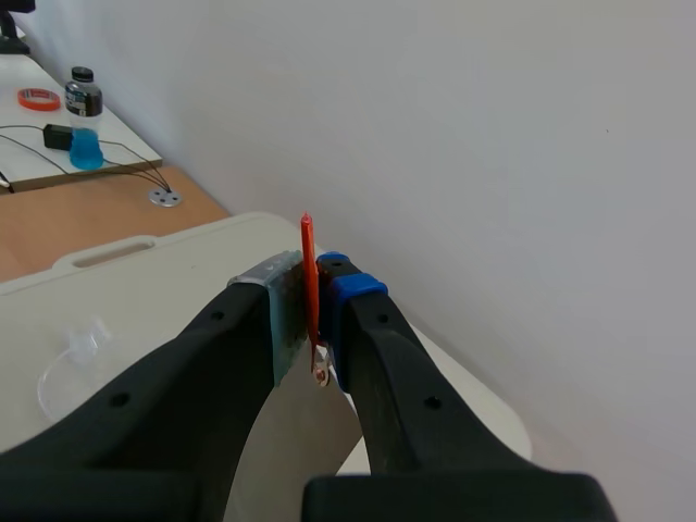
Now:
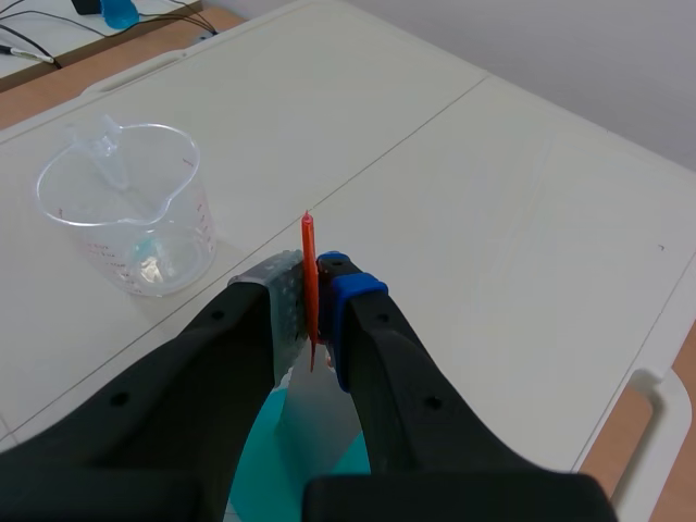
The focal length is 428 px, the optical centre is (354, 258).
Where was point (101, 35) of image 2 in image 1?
[62, 171]
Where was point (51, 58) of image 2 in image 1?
[7, 182]
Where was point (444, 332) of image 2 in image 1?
out of view
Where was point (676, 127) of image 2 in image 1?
[508, 359]
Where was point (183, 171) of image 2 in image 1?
hidden
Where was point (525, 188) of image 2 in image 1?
hidden
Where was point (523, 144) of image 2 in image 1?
hidden
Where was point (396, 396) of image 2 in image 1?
on the gripper
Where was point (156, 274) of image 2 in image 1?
hidden
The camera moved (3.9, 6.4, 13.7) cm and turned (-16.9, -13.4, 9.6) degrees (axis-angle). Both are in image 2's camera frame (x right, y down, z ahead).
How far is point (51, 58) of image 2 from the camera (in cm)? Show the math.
Match in image 1: (7, 182)
Lens distortion: too large to triangulate
Estimated depth ≈ 79.3 cm
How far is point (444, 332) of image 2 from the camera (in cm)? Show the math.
Match in image 1: out of view, so can't triangulate
Estimated depth ≈ 29.2 cm
